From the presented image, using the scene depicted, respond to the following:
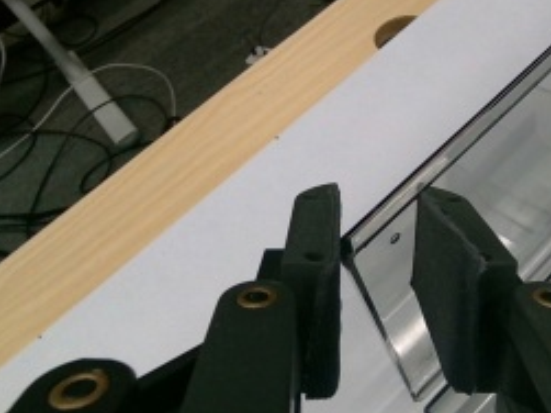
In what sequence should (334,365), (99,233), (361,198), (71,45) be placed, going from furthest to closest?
(71,45)
(99,233)
(361,198)
(334,365)

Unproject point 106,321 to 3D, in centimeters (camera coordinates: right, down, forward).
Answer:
(-10.2, 7.1, 30.8)

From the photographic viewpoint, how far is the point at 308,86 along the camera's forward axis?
0.40 m

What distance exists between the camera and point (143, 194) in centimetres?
38.4

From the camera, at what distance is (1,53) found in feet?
5.65

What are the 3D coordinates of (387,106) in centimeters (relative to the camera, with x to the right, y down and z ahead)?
(7.9, -7.0, 32.9)

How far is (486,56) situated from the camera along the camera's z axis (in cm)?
32.6

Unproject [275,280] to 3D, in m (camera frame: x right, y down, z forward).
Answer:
(0.000, 0.013, 0.085)

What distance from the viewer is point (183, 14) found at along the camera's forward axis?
64.29 inches

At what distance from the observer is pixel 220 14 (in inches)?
62.14

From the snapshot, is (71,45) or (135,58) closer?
(135,58)

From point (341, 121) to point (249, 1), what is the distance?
1.38 m

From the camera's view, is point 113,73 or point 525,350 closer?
point 525,350

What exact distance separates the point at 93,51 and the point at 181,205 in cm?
146.9

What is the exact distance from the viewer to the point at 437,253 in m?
0.10

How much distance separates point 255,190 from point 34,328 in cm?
17.9

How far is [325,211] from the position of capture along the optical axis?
9.9 centimetres

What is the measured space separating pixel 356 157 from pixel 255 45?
122.6 cm

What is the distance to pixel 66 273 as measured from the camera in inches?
14.40

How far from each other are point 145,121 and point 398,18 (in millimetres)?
1099

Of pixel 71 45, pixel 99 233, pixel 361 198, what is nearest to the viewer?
pixel 361 198

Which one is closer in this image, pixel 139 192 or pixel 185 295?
pixel 185 295

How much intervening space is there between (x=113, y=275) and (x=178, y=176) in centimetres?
9.5
